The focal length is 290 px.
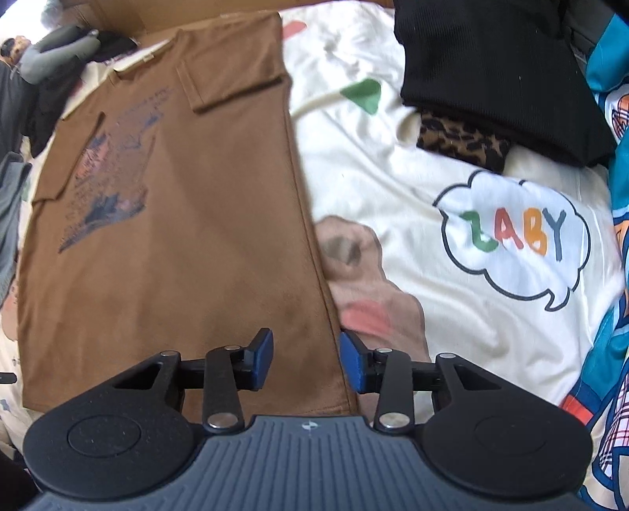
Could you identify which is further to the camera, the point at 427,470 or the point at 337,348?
the point at 337,348

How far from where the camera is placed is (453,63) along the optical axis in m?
0.21

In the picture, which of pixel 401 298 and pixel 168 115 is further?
pixel 168 115

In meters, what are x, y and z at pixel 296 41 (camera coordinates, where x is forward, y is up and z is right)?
(0.346, 0.343, -0.025)

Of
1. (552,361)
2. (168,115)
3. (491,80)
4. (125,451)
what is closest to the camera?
(125,451)

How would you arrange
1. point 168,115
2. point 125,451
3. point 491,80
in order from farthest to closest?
point 168,115 → point 491,80 → point 125,451

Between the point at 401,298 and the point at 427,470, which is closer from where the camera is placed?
the point at 427,470

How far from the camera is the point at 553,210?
0.695 feet

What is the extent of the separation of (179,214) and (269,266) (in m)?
0.12

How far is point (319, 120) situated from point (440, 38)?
0.17m

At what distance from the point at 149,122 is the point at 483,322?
482 mm

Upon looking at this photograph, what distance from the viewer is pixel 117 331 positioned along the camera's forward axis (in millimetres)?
256

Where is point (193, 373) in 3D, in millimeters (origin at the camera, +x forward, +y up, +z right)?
(81, -33, -37)

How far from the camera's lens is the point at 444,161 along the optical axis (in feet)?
0.80

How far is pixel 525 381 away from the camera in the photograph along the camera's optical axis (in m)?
0.17

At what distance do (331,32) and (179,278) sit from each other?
0.41 meters

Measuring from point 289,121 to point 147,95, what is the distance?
11.73 inches

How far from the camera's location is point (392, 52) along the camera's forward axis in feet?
1.01

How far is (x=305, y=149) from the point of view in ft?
0.93

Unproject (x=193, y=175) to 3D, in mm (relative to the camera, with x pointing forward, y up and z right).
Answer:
(293, 102, -132)

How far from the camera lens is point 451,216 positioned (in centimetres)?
23.2

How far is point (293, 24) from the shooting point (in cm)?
36.3

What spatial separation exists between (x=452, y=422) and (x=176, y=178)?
0.34 meters
